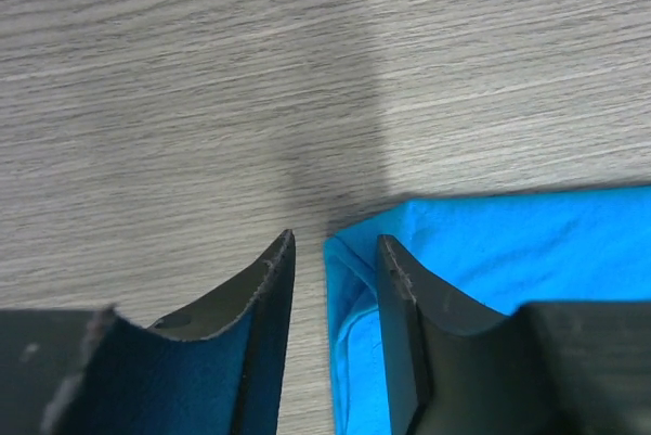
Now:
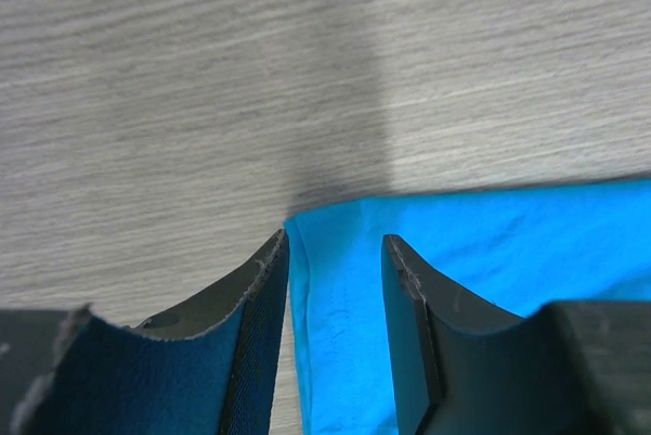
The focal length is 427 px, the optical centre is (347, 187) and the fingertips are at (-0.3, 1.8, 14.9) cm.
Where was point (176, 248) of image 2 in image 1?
[204, 253]
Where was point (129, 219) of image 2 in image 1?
[155, 222]
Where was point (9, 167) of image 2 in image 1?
[25, 166]
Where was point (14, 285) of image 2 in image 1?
[29, 292]
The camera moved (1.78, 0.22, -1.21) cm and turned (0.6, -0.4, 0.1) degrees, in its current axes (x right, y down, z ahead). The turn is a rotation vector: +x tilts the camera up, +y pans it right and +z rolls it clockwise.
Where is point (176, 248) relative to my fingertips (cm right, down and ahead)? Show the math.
Same point in image 1: (204, 253)
Lens distortion: small
Corrected for the turn = (204, 253) rotated by (-0.6, 0.4, -0.1) degrees = (207, 258)
Disparity in x = 207 - 176 = 31 px
Pixels from centre = 207 - 347 = -140 px
Depth = (focal length * move right - pixels from centre * move ahead) / disparity = (427 * 1.78 - (-140) * (-1.21)) / 31 = (760.06 - 169.4) / 31 = 590.66 / 31 = 19.1 cm
Right of the camera = (x - centre x) * depth / focal length = (176 - 347) * 19.1 / 427 = -7.6 cm
Down from the camera = (y - centre y) * depth / focal length = (248 - 187) * 19.1 / 427 = 2.7 cm
From the fingertips = (right, down, depth) - fingertips = (-7.6, 2.7, 19.1) - (-0.3, 1.8, 14.9) = (-7.3, 0.9, 4.2) cm
Between the fingers? no
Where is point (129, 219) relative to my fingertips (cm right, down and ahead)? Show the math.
Same point in image 1: (155, 222)
Lens distortion: small
Corrected for the turn = (155, 222) rotated by (-0.6, 0.4, -0.1) degrees = (158, 227)
Disparity in x = 158 - 129 = 29 px
Pixels from centre = 158 - 347 = -189 px
Depth = (focal length * move right - pixels from centre * move ahead) / disparity = (427 * 1.78 - (-189) * (-1.21)) / 29 = (760.06 - 228.69) / 29 = 531.37 / 29 = 18.3 cm
Right of the camera = (x - centre x) * depth / focal length = (129 - 347) * 18.3 / 427 = -9.3 cm
Down from the camera = (y - centre y) * depth / focal length = (219 - 187) * 18.3 / 427 = 1.4 cm
From the fingertips = (right, down, depth) - fingertips = (-9.3, 1.4, 18.3) - (-0.3, 1.8, 14.9) = (-9.0, -0.4, 3.4) cm
Between the fingers? no
